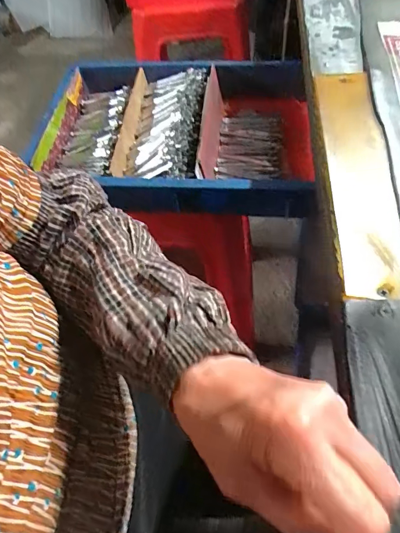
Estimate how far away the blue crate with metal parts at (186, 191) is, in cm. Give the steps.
Opposite edges: (54, 99), (302, 99)
Real size ≈ 37.5 cm
Apparent size = 302 - 54 = 248 px
Focal length ≈ 400 px
Distance = focal length · real size / apparent size = 400 · 37.5 / 248 = 60.5 cm
